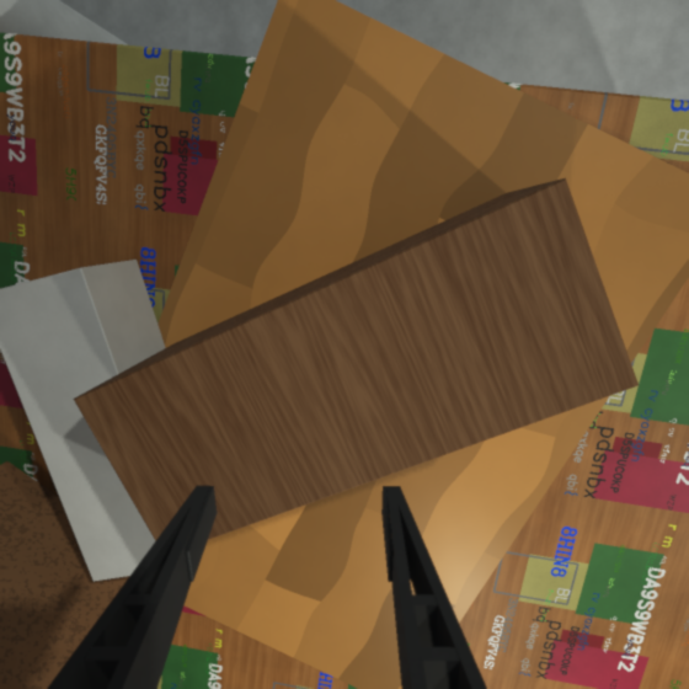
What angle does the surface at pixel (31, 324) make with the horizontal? Roughly 0°.
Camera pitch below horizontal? Roughly 75°.
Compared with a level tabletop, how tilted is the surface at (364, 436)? Roughly 0°.
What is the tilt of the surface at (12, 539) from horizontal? Roughly 90°.
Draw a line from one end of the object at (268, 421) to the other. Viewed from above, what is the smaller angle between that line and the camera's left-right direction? Roughly 25°.
